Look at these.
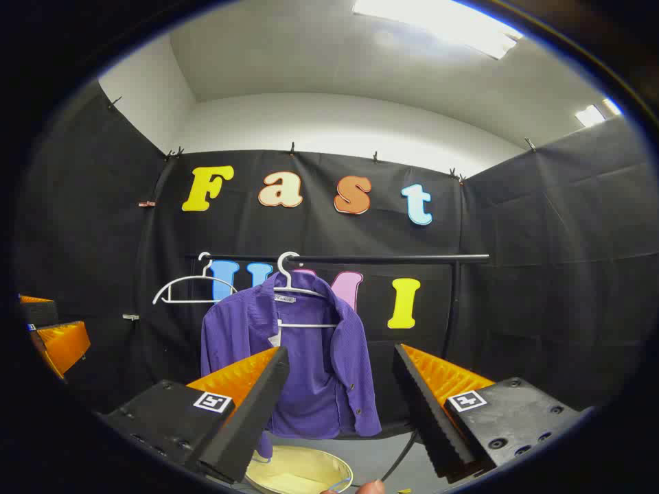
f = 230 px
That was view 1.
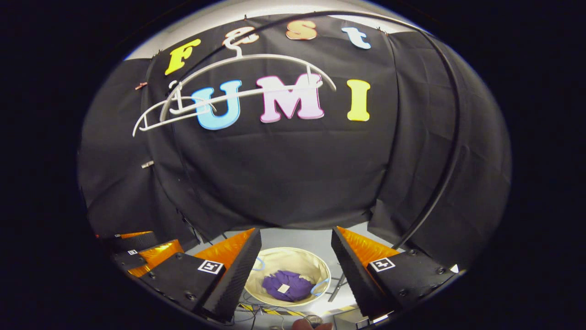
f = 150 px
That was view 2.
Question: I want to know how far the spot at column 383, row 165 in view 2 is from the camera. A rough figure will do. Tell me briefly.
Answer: I'd say 97 centimeters.

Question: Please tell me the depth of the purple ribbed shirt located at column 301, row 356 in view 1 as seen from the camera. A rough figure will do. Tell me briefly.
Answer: About 48 centimeters.

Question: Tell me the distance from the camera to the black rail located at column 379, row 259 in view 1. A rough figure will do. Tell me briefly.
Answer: Looks like 42 centimeters.

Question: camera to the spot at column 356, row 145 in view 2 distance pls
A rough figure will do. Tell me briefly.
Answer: Maybe 86 centimeters.

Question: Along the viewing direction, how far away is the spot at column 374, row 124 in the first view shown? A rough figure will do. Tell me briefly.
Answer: About 157 centimeters.

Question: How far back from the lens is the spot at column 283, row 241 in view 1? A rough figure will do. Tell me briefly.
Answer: Depth: 104 centimeters.

